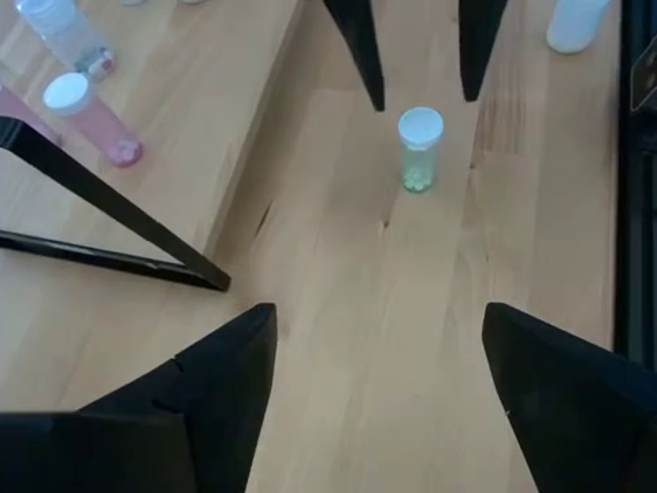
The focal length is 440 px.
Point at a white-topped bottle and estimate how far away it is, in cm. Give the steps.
Location: (70, 100)
Edge pixels: (82, 133), (108, 107)
Span in pixels = √((108 − 82)² + (133 − 107)²) = 37 px
Actual span ≈ 2.2 cm
Distance = focal length × actual span ÷ span in pixels = 440 × 2.2 ÷ 37 = 26.2 cm
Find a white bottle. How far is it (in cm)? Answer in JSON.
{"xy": [570, 26], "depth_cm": 32.2}
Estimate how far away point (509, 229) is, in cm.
29.4
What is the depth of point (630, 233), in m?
0.281
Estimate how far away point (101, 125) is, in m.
0.272
